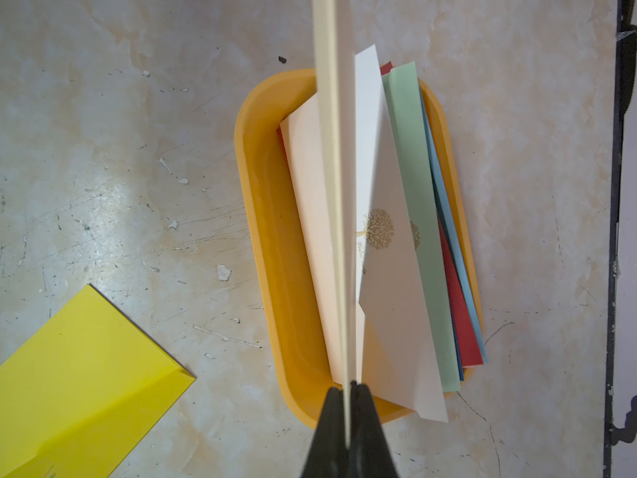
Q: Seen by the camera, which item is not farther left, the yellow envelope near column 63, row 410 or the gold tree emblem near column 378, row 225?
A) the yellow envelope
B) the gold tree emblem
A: B)
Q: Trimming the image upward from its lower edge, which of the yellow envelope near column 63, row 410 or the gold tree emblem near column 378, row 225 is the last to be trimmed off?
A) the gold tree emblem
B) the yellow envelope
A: A)
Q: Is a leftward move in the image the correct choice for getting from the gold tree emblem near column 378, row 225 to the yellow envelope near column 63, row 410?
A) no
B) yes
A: B)
